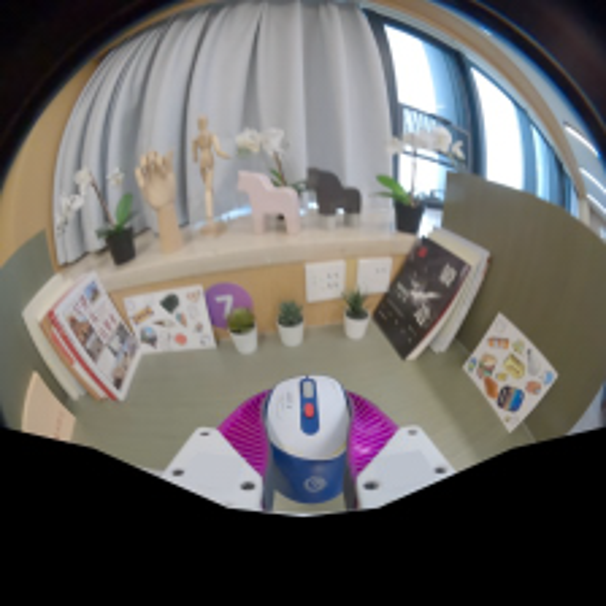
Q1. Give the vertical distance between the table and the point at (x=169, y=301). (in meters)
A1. Approximately 0.122 m

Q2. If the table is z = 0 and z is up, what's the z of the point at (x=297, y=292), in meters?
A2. Approximately 0.102 m

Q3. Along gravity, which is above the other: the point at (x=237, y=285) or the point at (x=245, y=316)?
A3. The point at (x=237, y=285)

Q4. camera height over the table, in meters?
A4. Approximately 0.358 m

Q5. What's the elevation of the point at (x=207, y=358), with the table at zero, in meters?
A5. Approximately 0.000 m

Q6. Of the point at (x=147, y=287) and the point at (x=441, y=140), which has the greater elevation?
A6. The point at (x=441, y=140)

